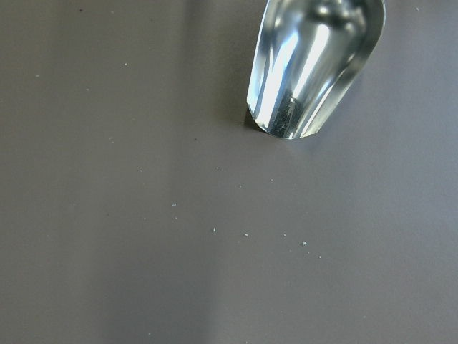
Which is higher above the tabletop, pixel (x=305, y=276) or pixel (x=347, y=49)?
It's pixel (x=347, y=49).

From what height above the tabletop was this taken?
The camera is at 11.9 inches.

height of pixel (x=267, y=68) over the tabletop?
It's 0.8 inches up.

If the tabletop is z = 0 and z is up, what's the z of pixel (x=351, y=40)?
Its height is 1.0 inches.

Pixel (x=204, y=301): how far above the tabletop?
It's 0.0 inches up.

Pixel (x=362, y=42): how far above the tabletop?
Its height is 1.1 inches.

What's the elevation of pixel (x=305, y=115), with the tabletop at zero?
It's 0.6 inches up.

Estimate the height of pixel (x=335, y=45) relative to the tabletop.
It's 0.9 inches up.

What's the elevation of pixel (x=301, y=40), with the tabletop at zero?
Its height is 0.8 inches.

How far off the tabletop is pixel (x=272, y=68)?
It's 0.8 inches up.

